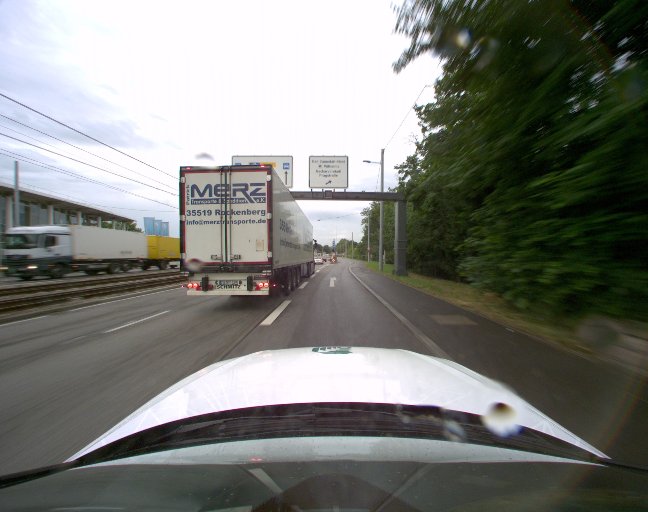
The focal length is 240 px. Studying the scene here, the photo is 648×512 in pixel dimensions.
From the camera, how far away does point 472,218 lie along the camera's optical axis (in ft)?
26.4

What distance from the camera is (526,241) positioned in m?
5.10

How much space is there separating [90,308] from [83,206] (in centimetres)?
4033

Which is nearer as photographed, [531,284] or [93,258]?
[531,284]

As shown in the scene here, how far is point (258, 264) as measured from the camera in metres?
6.06

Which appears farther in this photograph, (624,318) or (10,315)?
(10,315)

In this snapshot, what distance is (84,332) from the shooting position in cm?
508

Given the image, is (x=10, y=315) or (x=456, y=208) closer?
(x=10, y=315)

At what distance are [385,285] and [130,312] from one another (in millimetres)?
9348

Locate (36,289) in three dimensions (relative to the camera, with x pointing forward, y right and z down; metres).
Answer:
(10.46, -12.60, 1.47)

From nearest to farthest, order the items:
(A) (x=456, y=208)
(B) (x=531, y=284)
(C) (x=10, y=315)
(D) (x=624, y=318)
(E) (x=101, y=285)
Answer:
(D) (x=624, y=318), (B) (x=531, y=284), (C) (x=10, y=315), (A) (x=456, y=208), (E) (x=101, y=285)

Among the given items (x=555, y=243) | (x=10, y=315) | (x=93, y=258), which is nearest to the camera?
(x=555, y=243)

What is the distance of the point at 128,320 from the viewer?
5.94 m

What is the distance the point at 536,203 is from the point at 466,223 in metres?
5.01

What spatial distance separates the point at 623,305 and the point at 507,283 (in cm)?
169

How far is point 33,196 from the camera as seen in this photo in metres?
28.2

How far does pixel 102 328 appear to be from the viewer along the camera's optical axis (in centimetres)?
528

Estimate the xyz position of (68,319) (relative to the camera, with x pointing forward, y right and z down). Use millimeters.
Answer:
(6191, -6639, 1635)

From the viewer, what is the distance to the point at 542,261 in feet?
15.2

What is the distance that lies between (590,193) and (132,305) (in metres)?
11.6

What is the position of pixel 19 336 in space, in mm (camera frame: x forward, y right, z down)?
(4769, -6079, 1599)

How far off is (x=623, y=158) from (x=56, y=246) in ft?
89.2

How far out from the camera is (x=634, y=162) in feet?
10.1
